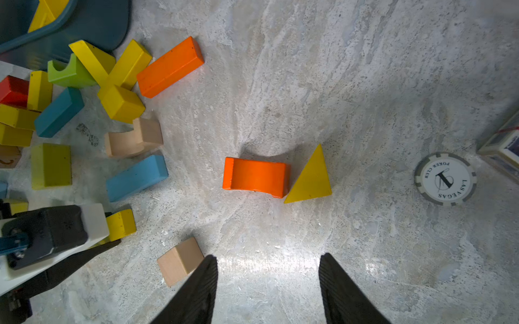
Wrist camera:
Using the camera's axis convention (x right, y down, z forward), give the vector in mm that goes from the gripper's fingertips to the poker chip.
(152, -36, 56)
